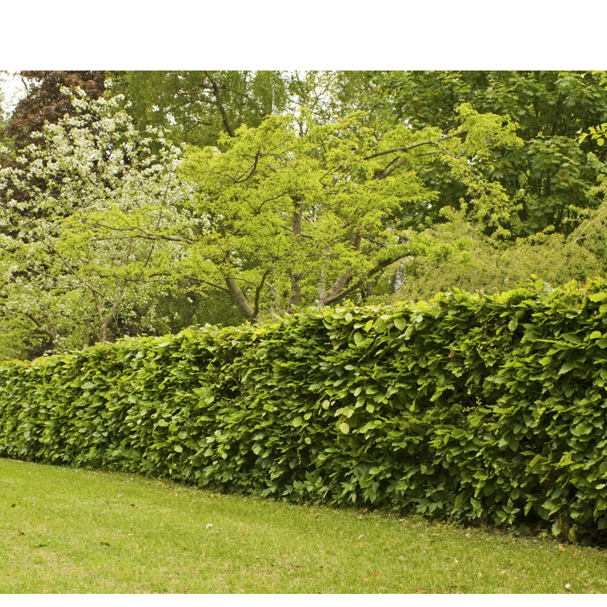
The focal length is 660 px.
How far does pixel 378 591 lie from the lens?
13.0 feet

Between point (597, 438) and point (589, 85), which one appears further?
point (589, 85)

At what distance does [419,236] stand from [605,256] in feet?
11.2

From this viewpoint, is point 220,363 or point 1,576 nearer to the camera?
point 1,576

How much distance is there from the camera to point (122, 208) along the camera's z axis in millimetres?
17367

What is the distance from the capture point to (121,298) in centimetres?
1478

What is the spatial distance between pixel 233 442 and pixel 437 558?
3.47m

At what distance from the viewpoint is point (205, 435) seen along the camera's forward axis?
786cm

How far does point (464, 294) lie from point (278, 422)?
2.46 m

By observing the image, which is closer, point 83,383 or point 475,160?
point 83,383

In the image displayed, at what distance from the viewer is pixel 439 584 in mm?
4052

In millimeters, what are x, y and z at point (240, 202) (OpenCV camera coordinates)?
(-1222, -1944, 12787)

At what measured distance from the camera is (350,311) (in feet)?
21.8

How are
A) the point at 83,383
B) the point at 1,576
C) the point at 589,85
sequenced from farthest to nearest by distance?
the point at 589,85, the point at 83,383, the point at 1,576

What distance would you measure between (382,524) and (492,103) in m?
12.2

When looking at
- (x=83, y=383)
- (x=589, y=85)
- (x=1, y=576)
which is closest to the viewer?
(x=1, y=576)

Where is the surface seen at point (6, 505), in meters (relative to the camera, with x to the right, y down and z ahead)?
(-3.05, 2.07, 6.59)

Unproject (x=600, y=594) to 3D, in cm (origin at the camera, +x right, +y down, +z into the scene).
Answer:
(173, 169, 384)

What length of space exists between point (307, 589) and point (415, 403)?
2.41 meters

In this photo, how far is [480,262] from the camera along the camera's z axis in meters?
12.3

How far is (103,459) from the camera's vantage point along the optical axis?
9.65 metres

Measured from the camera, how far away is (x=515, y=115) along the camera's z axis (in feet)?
49.9

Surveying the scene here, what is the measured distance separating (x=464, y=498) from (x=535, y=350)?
142 centimetres
